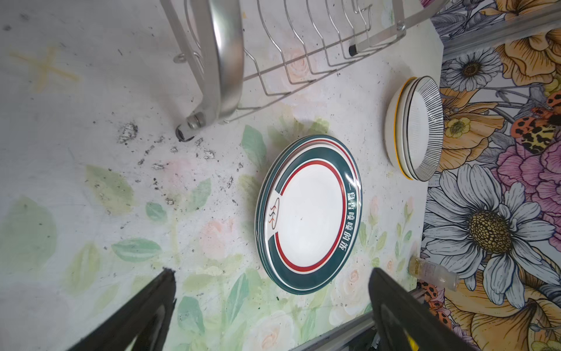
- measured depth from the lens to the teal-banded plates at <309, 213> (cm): 28
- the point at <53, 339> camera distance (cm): 15
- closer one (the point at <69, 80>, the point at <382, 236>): point at <69, 80>
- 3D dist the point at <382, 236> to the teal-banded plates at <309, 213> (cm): 27
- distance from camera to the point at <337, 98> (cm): 32
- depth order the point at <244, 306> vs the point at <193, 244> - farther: point at <244, 306>
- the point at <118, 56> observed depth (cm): 16
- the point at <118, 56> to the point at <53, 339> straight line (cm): 21
